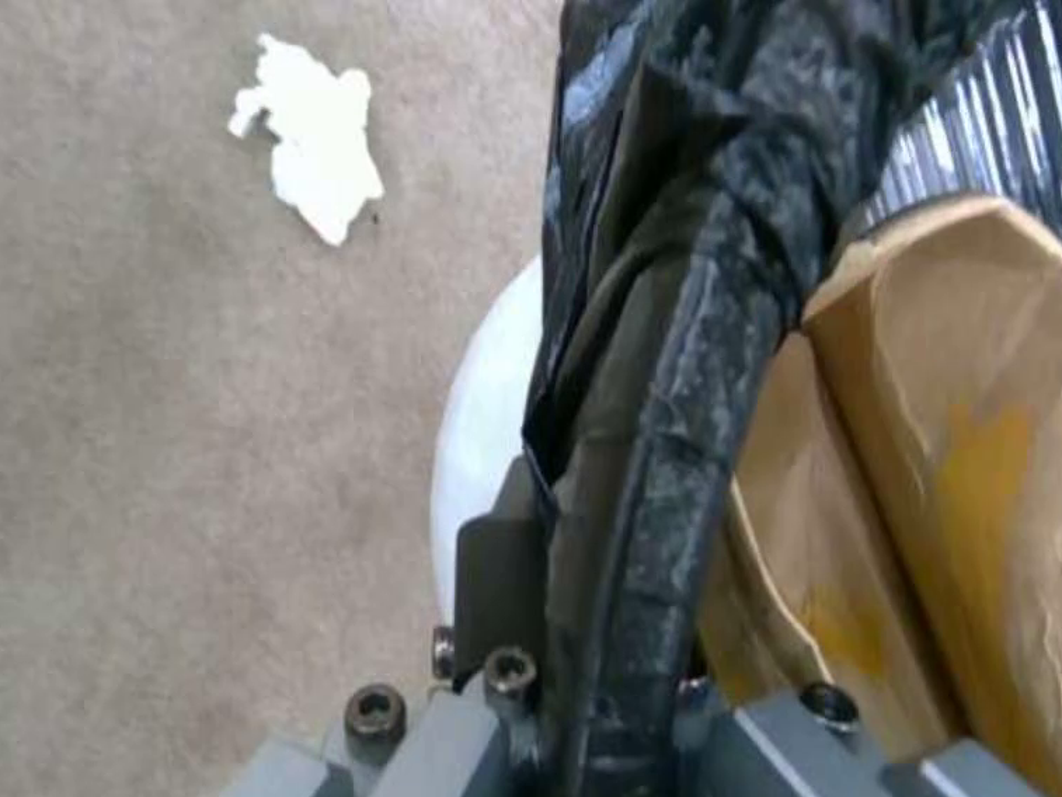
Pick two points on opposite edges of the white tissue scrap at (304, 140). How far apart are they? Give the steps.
Actual size ≈ 9.8 cm
Edge pixels: (235, 113), (377, 169)
Size in the image = √((377 − 235)² + (169 − 113)²) = 153 px
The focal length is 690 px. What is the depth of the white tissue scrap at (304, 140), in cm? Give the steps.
Depth = focal length × actual size ÷ size in the image = 690 × 9.8 ÷ 153 = 44.2 cm
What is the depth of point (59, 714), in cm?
37.8
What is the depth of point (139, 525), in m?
0.410
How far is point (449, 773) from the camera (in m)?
0.076
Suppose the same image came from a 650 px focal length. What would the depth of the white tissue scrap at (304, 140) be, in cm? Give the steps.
Depth = focal length × actual size ÷ size in the image = 650 × 9.8 ÷ 153 = 41.6 cm
